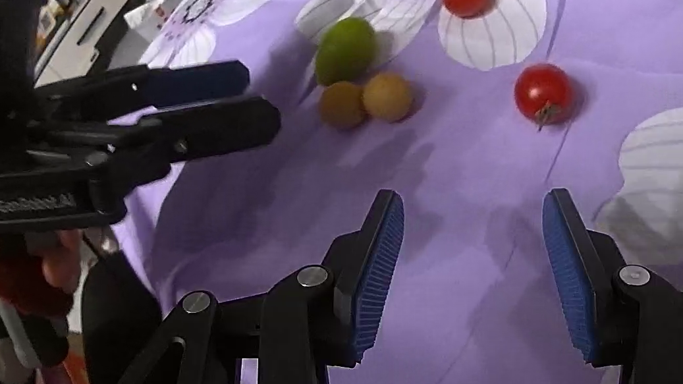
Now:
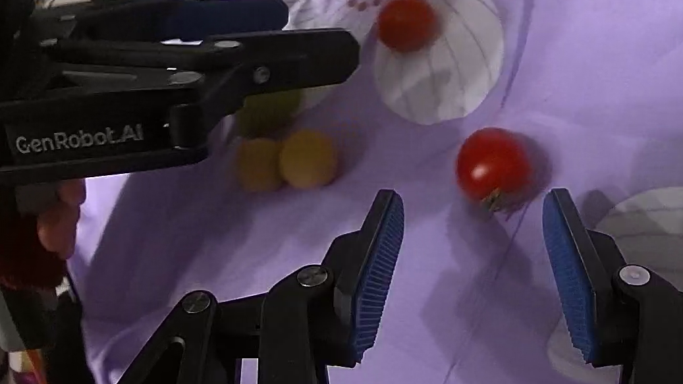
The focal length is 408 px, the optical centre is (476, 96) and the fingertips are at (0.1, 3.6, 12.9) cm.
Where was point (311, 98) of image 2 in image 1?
[385, 54]
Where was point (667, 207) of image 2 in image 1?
[679, 121]
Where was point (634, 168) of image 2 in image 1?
[653, 94]
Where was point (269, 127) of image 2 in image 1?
[350, 76]
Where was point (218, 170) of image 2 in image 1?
[299, 116]
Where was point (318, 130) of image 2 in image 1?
[394, 76]
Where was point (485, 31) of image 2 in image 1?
[530, 0]
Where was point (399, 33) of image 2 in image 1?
[459, 3]
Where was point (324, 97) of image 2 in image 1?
[396, 53]
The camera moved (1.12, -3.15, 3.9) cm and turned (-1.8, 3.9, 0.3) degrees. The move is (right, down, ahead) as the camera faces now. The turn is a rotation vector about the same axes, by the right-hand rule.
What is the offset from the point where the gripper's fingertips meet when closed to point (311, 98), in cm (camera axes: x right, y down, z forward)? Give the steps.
Same point in image 1: (385, 54)
Lens distortion: small
With the camera's turn undone = (385, 54) rotated by (1.8, -3.9, -0.3) degrees = (355, 41)
Parallax in y = 41 - 98 = -57 px
Pixels from centre = 41 - 96 = -55 px
Depth = (focal length * move down - pixels from centre * move ahead) / parallax = (408 * (-3.15) - (-55) * 3.9) / (-57) = (-1285.2 - (-214.5)) / (-57) = -1070.7 / (-57) = 18.8 cm
Right of the camera ~ -8.1 cm
Down from the camera ~ 0.1 cm
From the fingertips = (right, down, depth) - fingertips = (-8.1, 0.1, 18.8) - (0.1, 3.6, 12.9) = (-8.2, -3.5, 5.9) cm
Is that point where the fingertips would close? no
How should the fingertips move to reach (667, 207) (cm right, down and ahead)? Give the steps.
Same point in image 1: (679, 121)
Lens distortion: too large to triangulate
Depth by eye ~ 11.9 cm
Right of the camera ~ 6.2 cm
Down from the camera ~ 3.6 cm
From the fingertips = (right, down, depth) - fingertips = (6.2, 3.6, 11.9) - (0.1, 3.6, 12.9) = (6.1, 0.0, -1.0) cm
Is that point where the fingertips would close? no
